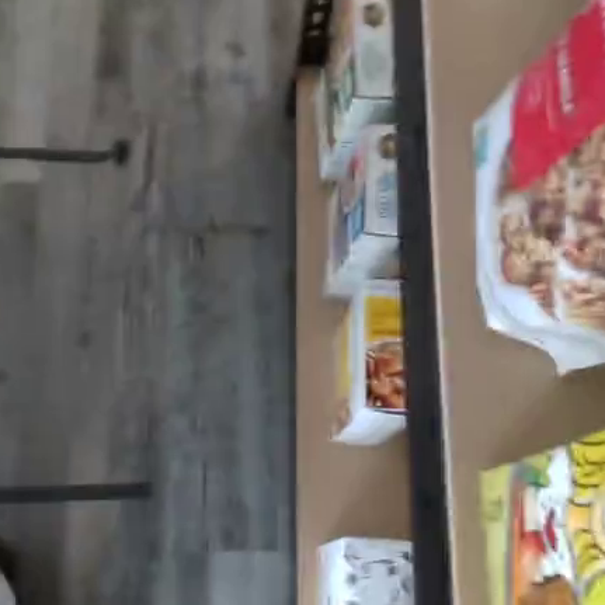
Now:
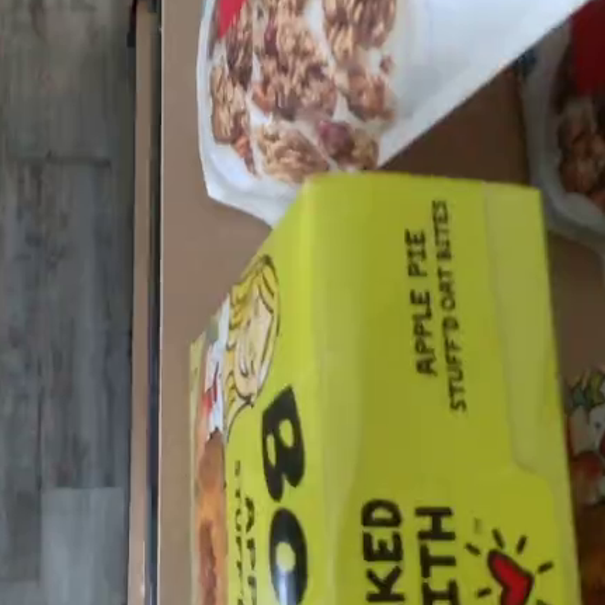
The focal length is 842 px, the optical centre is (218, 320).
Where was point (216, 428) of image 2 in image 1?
[559, 575]
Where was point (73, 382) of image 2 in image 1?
[236, 446]
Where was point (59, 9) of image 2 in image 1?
[219, 84]
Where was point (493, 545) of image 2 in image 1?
out of view
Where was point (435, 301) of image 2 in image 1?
out of view
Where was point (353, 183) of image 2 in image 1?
out of view
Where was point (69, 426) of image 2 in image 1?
[233, 489]
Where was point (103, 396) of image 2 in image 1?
[265, 460]
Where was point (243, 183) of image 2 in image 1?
[535, 321]
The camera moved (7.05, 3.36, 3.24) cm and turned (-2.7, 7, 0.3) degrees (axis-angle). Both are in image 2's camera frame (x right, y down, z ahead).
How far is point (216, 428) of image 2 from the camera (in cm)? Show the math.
Same point in image 1: (559, 575)
Lens distortion: small
Corrected for the turn = (559, 575) rotated by (2.7, -7, -0.3) degrees = (442, 522)
Disparity in x = 442 - 216 = 226 px
Pixels from centre = 442 - 218 = 224 px
Depth = (focal length · move right - pixels from centre · move ahead) / disparity = (842 · 7.05 - 224 · 3.24) / 226 = (5936.1 - 725.76) / 226 = 5210.34 / 226 = 23.1 cm
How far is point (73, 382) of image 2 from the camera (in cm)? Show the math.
Same point in image 1: (236, 446)
Lens distortion: small
Corrected for the turn = (236, 446) rotated by (2.7, -7, -0.3) degrees = (134, 406)
Disparity in x = 134 - 73 = 61 px
Pixels from centre = 134 - 218 = -84 px
Depth = (focal length · move right - pixels from centre · move ahead) / disparity = (842 · 7.05 - (-84) · 3.24) / 61 = (5936.1 - (-272.16)) / 61 = 6208.26 / 61 = 101.8 cm
